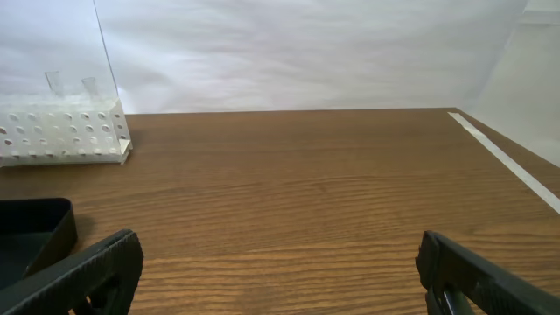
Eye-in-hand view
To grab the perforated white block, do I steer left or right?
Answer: Left.
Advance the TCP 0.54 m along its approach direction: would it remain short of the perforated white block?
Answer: No.
